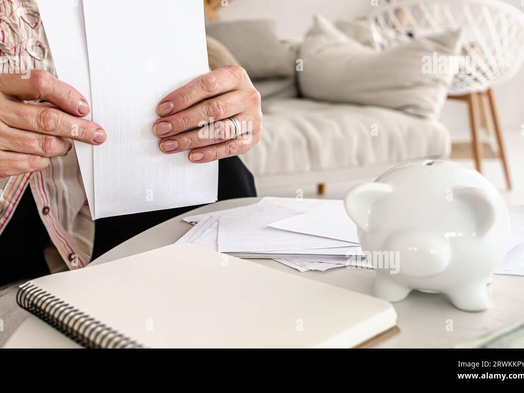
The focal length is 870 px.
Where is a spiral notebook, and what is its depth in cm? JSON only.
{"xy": [202, 303], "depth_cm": 68.6}
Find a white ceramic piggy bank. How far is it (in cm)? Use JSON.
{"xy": [432, 230], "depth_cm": 69.4}
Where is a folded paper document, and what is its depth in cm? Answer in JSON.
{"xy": [130, 79], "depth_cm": 86.8}
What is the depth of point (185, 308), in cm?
67.9
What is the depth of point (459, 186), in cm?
71.0
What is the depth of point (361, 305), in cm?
67.5
